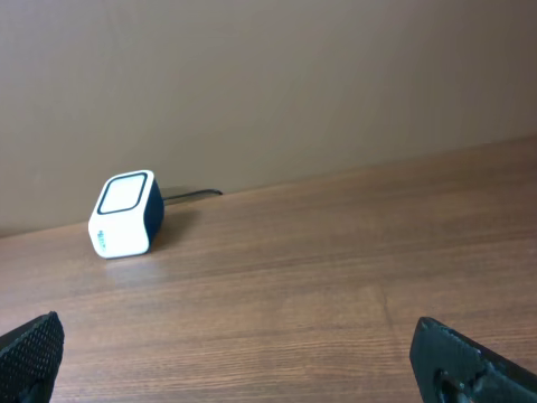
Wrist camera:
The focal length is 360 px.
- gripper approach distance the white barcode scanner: 0.382 m
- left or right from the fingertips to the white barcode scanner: Left
